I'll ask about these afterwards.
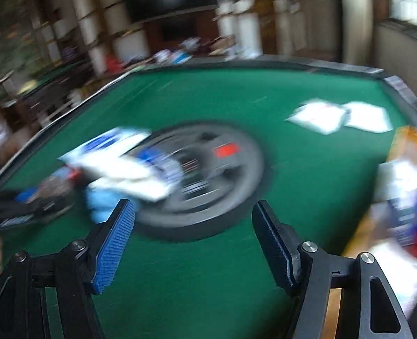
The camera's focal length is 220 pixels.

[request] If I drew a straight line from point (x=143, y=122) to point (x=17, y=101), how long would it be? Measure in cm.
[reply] roughly 85.1 centimetres
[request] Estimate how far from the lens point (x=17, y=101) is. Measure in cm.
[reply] roughly 69.8 centimetres
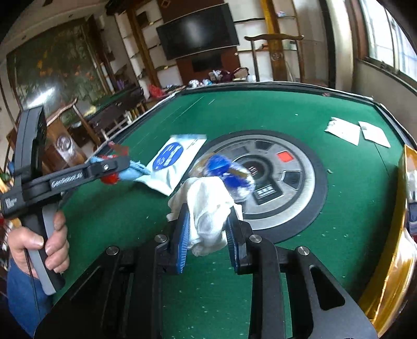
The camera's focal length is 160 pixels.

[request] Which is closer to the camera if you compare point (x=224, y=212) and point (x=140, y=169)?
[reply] point (x=224, y=212)
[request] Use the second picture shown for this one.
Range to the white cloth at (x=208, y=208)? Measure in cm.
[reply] roughly 10.7 centimetres
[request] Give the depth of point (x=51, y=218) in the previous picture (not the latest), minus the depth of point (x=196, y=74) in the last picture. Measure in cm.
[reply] -212.0 centimetres
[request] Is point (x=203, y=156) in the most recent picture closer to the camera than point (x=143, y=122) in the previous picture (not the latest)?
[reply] yes
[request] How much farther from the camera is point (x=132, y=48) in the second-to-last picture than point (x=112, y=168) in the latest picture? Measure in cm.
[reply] 239.2 centimetres
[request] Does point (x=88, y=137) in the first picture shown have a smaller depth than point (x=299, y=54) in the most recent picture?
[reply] yes
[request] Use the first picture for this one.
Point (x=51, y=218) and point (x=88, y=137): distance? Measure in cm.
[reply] roughly 21.9 centimetres
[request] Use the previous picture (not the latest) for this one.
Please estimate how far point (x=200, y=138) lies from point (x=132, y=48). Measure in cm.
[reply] roughly 294.9 centimetres
